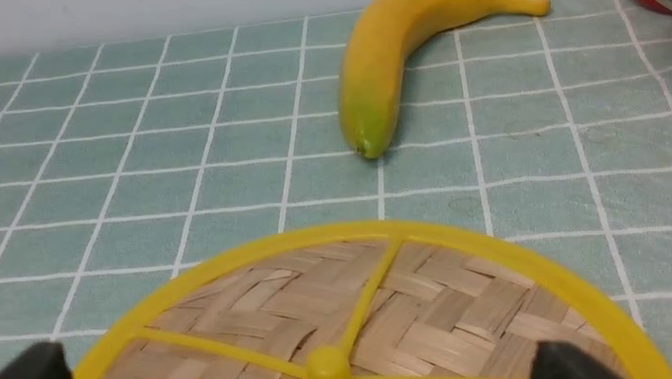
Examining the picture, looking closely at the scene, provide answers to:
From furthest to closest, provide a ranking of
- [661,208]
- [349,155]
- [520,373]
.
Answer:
[349,155] > [661,208] > [520,373]

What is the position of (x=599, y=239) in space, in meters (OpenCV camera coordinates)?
(0.103, 0.020, 0.345)

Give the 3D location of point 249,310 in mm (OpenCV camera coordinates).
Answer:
(-32, 45, 314)

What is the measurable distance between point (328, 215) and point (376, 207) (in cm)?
2.1

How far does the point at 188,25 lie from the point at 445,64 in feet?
0.578

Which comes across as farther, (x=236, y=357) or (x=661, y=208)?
(x=661, y=208)

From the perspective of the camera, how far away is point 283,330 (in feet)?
0.986

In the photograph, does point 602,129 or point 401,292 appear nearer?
point 401,292

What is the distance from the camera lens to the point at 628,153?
0.383 meters

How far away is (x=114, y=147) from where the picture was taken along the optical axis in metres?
0.446

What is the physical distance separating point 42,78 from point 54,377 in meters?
0.449

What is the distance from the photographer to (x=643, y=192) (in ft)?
1.189

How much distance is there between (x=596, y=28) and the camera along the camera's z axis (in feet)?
1.542

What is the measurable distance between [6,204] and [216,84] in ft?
0.438

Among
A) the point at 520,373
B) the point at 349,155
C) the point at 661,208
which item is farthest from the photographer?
the point at 349,155

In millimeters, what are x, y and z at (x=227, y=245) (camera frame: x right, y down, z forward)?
(-48, 25, 373)

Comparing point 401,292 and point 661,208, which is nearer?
point 401,292

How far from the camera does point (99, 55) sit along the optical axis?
0.531 meters

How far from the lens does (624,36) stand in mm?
459

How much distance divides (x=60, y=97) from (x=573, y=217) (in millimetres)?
303

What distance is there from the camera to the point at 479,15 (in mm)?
489

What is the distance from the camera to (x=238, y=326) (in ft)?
1.012

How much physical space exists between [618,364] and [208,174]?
214 mm
